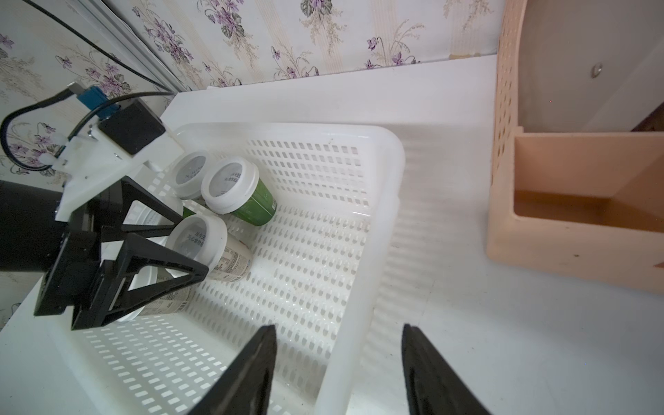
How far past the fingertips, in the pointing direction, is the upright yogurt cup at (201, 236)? 0.154 metres.
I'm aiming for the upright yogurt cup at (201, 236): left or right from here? Left.
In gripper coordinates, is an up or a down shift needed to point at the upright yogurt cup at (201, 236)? Down.
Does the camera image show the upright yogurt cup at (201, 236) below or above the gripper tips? Above.
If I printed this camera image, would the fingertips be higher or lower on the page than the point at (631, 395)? Higher.
